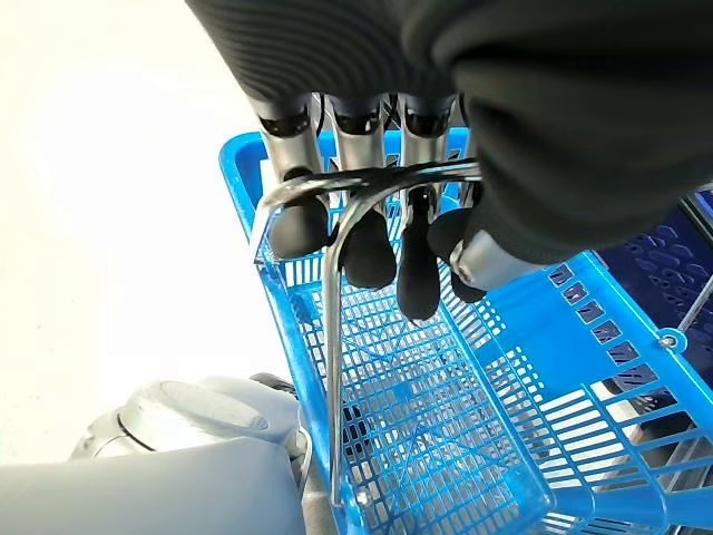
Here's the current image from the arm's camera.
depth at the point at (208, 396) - 9.6 inches.
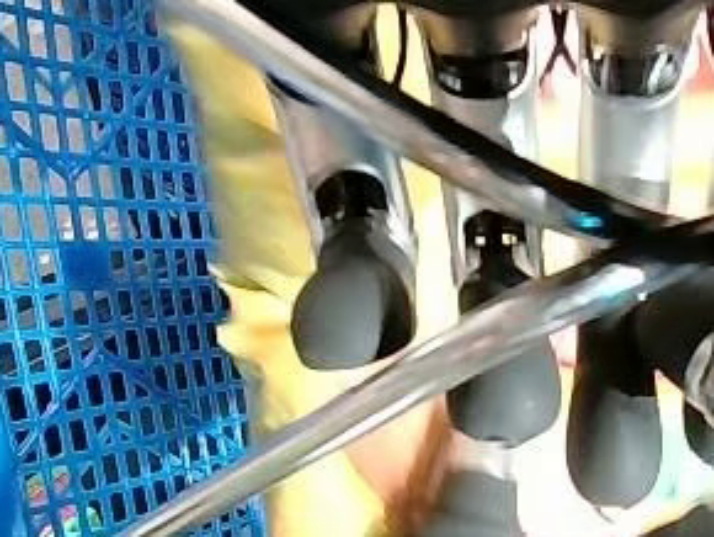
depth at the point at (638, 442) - 4.8 inches.
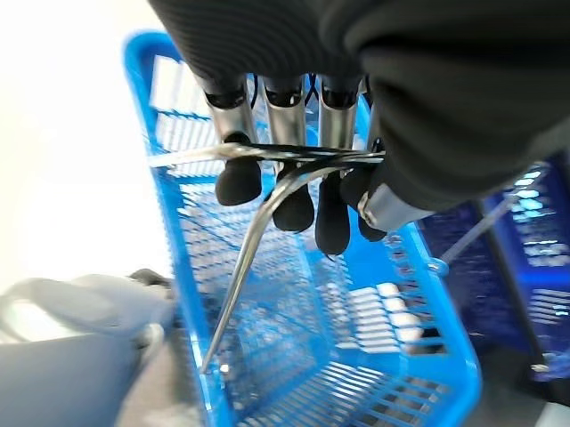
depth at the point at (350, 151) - 4.7 inches.
